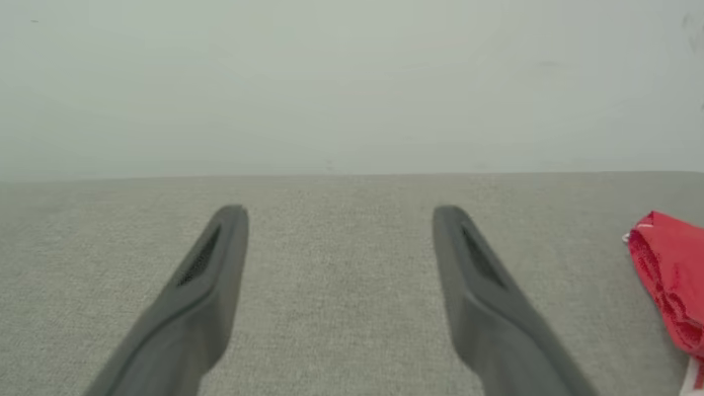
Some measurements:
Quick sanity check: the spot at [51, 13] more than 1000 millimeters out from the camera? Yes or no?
No
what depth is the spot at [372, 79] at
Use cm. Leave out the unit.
62.3
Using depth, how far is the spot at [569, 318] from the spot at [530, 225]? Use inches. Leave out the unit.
4.2
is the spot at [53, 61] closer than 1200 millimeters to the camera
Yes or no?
Yes
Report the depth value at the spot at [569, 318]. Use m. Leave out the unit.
0.289
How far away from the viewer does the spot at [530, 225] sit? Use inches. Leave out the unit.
15.1
